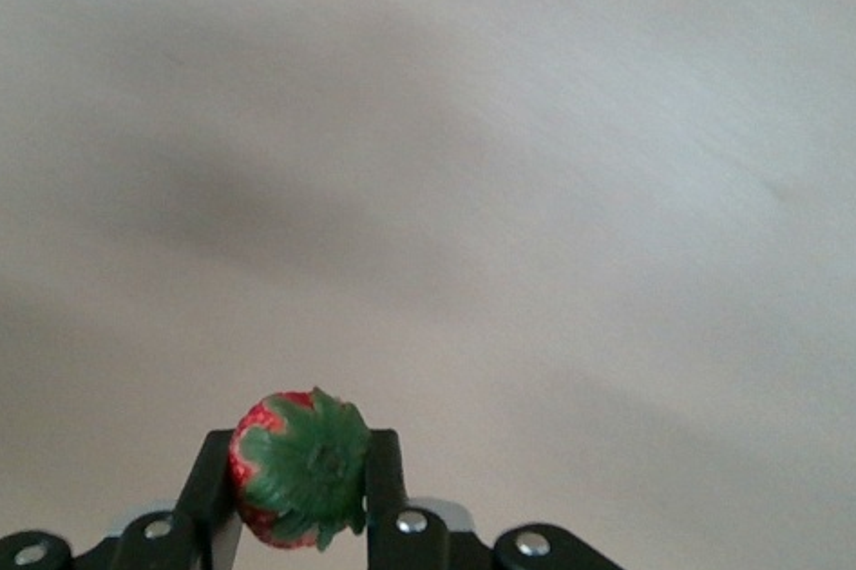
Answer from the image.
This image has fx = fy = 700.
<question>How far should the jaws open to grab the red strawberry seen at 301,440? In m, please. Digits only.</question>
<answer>0.027</answer>
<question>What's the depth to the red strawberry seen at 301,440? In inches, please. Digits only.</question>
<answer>5.6</answer>
